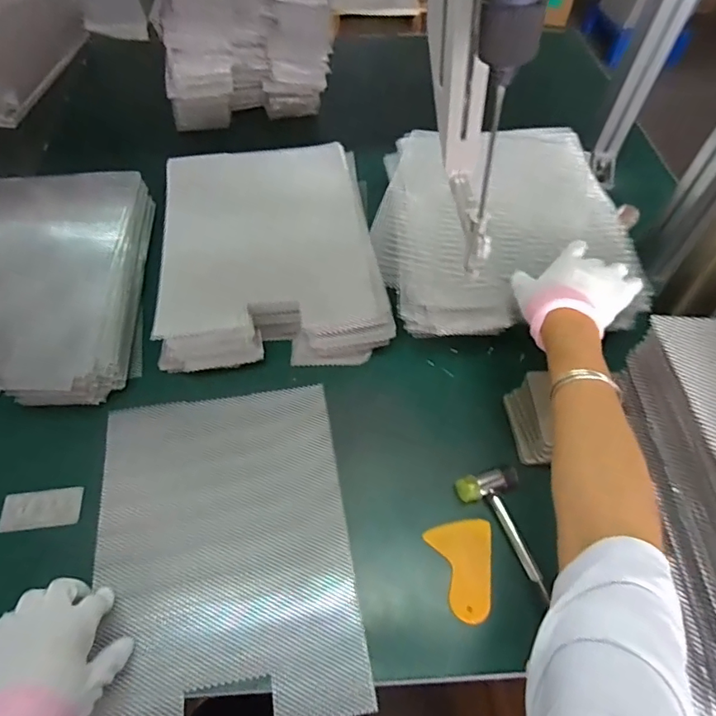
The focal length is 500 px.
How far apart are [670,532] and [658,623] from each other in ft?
0.732

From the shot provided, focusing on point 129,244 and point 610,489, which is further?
point 129,244

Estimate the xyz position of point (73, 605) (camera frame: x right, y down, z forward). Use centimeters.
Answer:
(-23.7, 20.7, 40.0)

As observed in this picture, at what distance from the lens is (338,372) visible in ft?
1.977

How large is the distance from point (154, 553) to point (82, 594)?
0.075 meters

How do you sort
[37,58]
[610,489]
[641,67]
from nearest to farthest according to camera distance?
1. [610,489]
2. [641,67]
3. [37,58]

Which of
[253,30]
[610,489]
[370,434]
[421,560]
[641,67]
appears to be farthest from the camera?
[253,30]

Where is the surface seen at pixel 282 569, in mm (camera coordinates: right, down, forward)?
(-74, 207, 476)

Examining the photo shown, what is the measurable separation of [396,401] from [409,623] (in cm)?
23.1

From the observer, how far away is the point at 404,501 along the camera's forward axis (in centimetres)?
51.2

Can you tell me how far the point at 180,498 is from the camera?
51.3 cm

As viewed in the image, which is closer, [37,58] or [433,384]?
[433,384]

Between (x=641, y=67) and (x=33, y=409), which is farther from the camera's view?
(x=641, y=67)

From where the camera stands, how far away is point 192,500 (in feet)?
1.682

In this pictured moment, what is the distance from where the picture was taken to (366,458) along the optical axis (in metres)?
0.535

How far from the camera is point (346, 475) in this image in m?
0.524

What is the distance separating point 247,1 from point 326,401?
667mm

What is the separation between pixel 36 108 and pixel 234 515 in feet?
2.863

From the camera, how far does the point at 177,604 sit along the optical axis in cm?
45.6

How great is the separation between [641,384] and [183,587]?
0.497m

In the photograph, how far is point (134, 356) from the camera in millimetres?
607

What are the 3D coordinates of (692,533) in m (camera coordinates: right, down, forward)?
(0.288, 0.152, 0.435)

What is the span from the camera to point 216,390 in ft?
1.940
